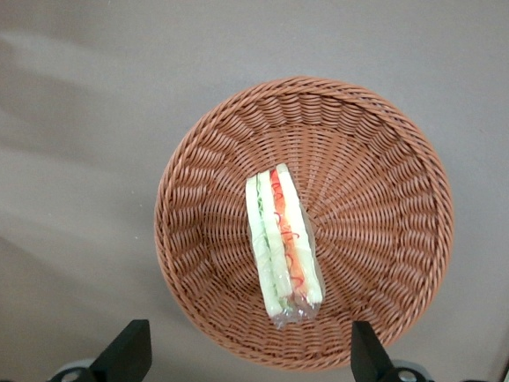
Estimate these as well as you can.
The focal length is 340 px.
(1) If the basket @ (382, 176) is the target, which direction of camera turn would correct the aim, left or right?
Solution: right
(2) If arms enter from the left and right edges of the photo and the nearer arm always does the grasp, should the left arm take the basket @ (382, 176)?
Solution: no
